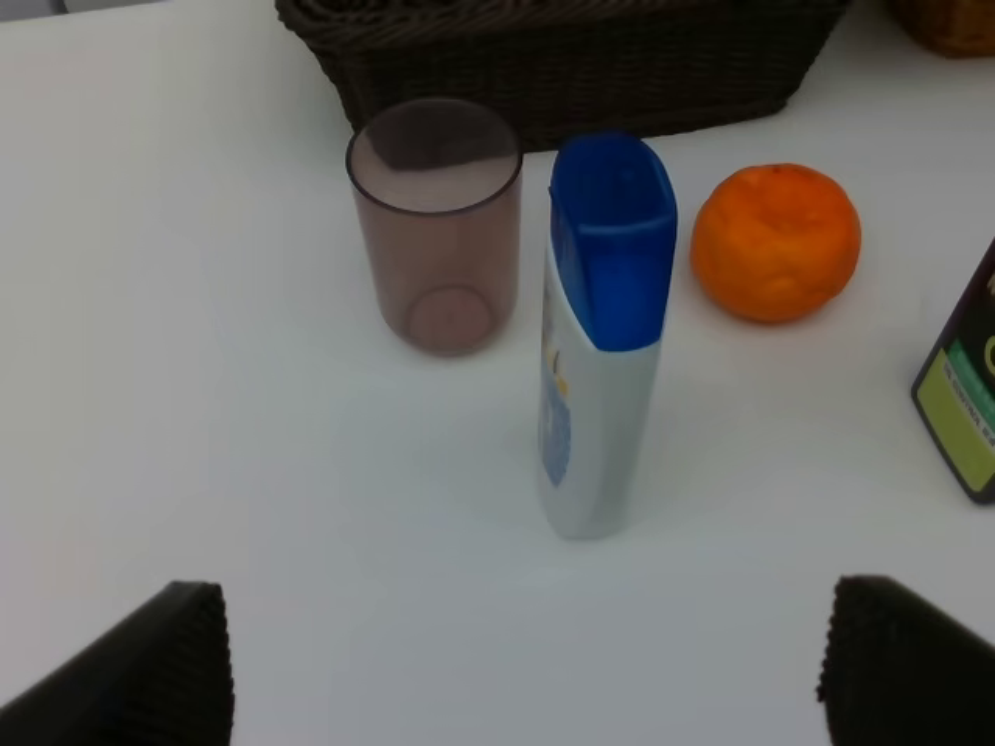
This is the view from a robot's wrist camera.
So how long's the blue cap at pixel (613, 193), in cm? Reply in plain English.
Physically, the blue cap at pixel (613, 193) is about 6.3 cm in length.
open gripper how much for the mauve cup at pixel (432, 167), in cm? Reply in plain English.
The breadth of the mauve cup at pixel (432, 167) is about 6.4 cm.
Teleop here, how wide is the blue cap at pixel (613, 193) so I can set the jaws, in cm? Reply in plain English.
Width-wise, the blue cap at pixel (613, 193) comes in at 3.5 cm.
Any idea how wide the orange at pixel (775, 241) is, in cm? Reply in plain English.
To grasp the orange at pixel (775, 241), the gripper must open about 7.2 cm.
